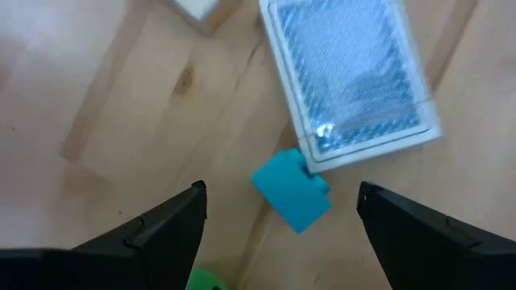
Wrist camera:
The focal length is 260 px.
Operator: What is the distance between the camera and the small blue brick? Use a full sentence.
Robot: The camera depth at the small blue brick is 10.9 centimetres.
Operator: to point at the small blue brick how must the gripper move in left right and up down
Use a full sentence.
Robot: To point right at the small blue brick, I need to shift 0.4 centimetres to the right and 0.1 centimetres up.
